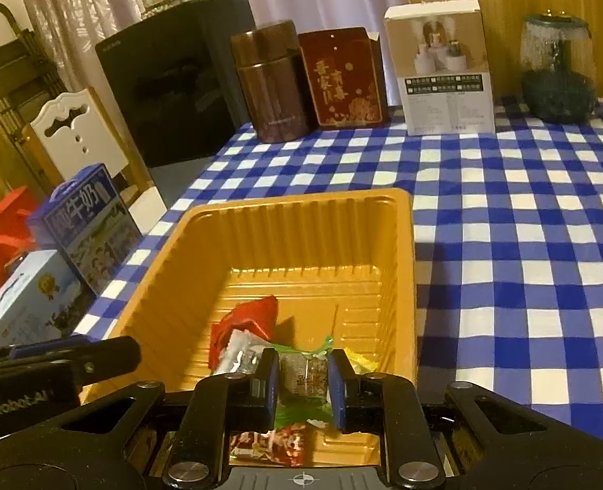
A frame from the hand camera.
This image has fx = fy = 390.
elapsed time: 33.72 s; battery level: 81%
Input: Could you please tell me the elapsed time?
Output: The elapsed time is 33.72 s.
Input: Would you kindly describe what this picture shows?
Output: A robotic gripper holds a small green-edged packet over a plastic tray of wrapped items on a table with a checked cloth, with boxes and containers in the background.
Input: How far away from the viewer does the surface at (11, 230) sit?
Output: about 907 mm
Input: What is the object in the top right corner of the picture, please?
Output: A glass container with a dark lid
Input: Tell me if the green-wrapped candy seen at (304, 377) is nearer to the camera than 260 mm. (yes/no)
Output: yes
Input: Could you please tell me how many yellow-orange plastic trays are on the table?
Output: There is one yellow-orange plastic tray on the table.
